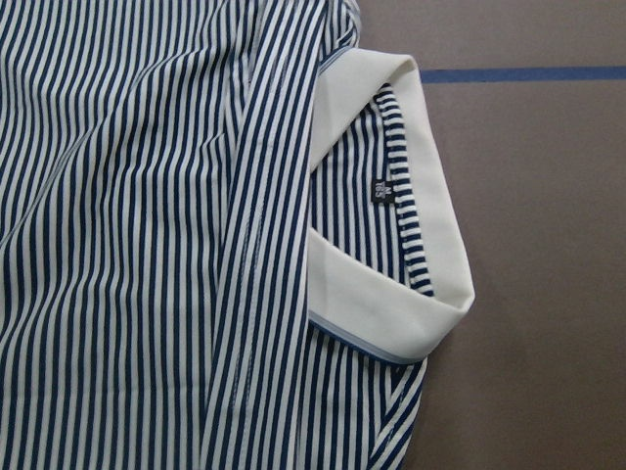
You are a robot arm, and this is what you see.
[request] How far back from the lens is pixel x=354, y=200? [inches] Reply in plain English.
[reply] Seen from the camera, pixel x=354, y=200 lies at a depth of 10.0 inches.
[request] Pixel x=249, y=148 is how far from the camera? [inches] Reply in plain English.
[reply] Pixel x=249, y=148 lies at roughly 9.9 inches from the camera.
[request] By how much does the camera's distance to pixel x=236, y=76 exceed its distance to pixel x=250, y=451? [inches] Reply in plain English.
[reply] Subtracting the depth of pixel x=250, y=451 from that of pixel x=236, y=76 gives 2.3 inches.
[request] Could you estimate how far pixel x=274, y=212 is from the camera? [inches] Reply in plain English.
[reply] Pixel x=274, y=212 has a depth from the camera of 9.5 inches.
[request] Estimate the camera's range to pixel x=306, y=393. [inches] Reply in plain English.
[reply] Along the camera's viewing axis, pixel x=306, y=393 is 9.0 inches out.
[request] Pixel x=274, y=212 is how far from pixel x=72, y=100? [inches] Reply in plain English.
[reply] A straight line from pixel x=72, y=100 to pixel x=274, y=212 would be 5.7 inches long.
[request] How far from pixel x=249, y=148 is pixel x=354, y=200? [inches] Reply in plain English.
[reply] distance from pixel x=354, y=200 to pixel x=249, y=148 is roughly 2.6 inches
